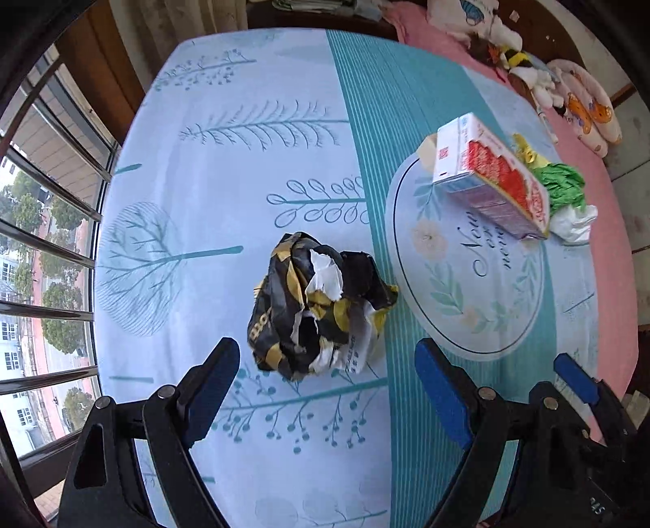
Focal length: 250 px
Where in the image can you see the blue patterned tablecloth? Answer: <244, 163>
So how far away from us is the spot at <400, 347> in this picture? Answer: 160 mm
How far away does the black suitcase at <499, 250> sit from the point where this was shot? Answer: I don't see a black suitcase.
